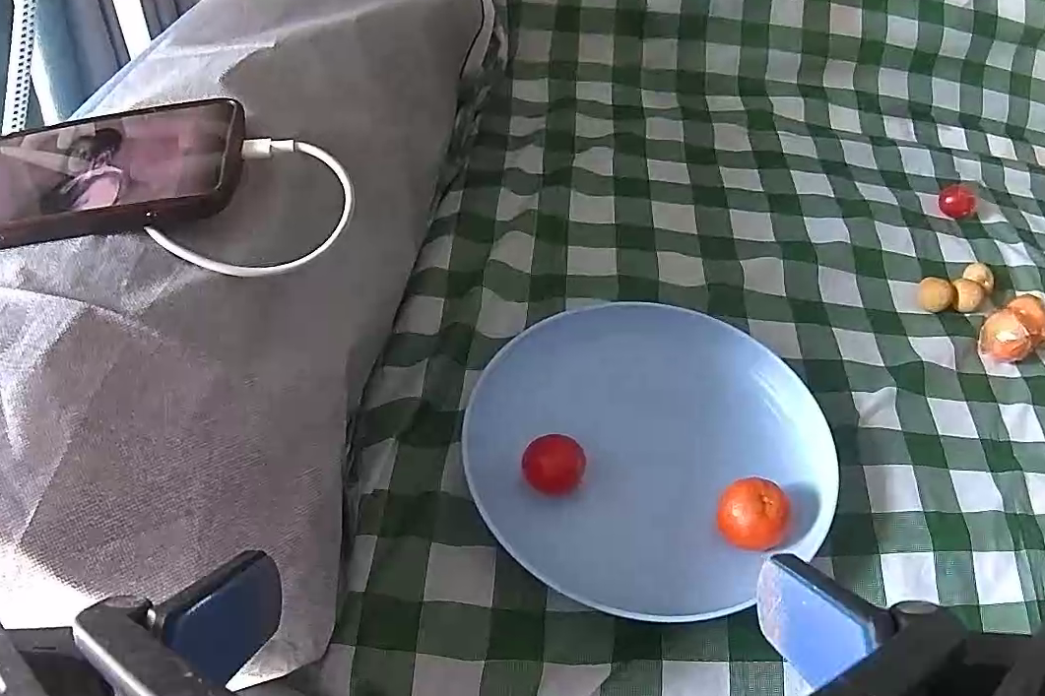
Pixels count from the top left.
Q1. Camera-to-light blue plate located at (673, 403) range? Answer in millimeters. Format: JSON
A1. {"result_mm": 405}

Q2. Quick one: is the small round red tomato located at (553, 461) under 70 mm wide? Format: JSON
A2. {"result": true}

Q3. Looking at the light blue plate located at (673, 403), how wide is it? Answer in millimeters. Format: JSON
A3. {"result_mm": 196}

